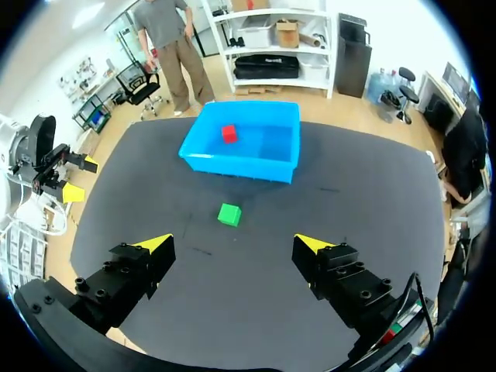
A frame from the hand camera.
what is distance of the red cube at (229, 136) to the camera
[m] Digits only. 0.367
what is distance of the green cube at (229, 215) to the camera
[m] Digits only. 0.277
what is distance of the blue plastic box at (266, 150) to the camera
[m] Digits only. 0.356
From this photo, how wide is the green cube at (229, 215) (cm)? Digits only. 3.6
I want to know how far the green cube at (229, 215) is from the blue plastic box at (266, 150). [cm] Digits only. 16.6
